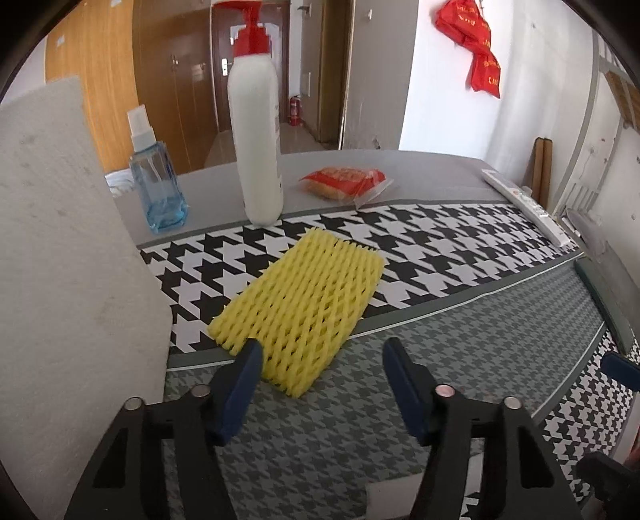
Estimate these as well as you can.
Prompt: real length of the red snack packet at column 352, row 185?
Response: About 3.2 inches.

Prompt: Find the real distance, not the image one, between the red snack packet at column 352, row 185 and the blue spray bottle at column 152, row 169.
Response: Looks like 7.5 inches.

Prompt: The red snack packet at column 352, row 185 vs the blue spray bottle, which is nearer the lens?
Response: That would be the blue spray bottle.

